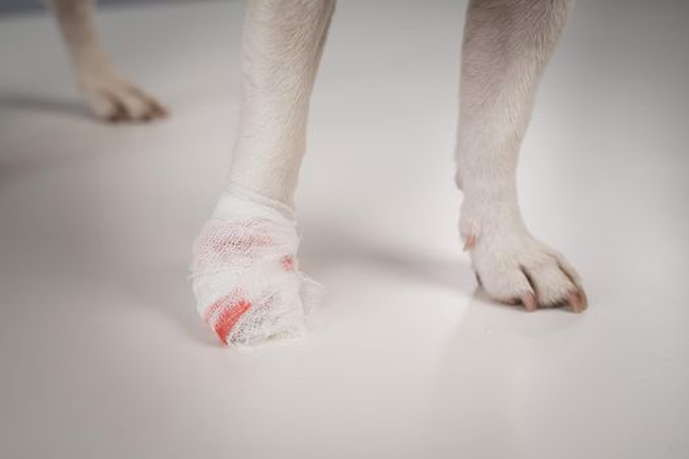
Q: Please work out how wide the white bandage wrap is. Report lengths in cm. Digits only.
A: 5.4
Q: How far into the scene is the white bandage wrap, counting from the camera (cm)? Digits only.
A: 74.9
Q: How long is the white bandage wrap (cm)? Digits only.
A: 7.8
